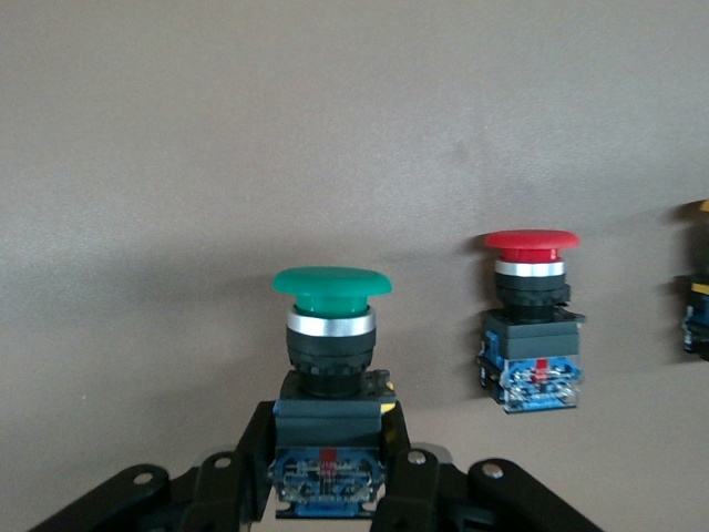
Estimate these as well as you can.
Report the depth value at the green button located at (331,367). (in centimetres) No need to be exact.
13
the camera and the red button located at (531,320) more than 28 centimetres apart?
No.
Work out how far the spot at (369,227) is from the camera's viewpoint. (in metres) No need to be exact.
0.20
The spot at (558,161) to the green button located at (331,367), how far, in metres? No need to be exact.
0.15
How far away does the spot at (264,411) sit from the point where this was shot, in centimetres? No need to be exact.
15
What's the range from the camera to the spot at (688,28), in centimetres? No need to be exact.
20
